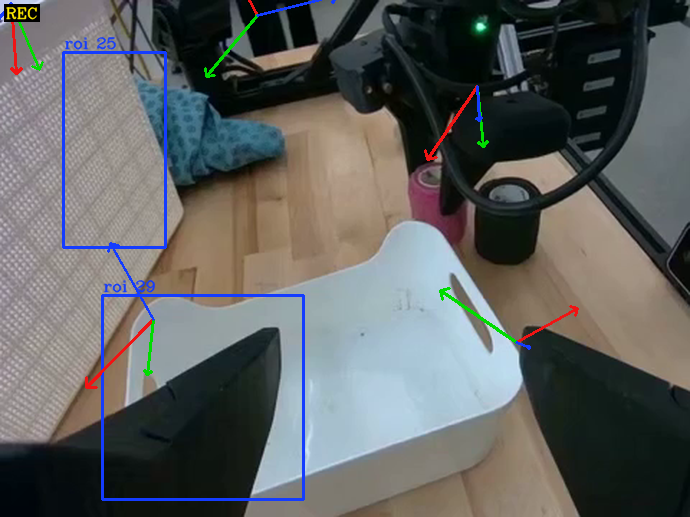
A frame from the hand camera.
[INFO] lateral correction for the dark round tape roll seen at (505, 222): right
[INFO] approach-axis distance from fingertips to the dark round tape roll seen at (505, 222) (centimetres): 23.6
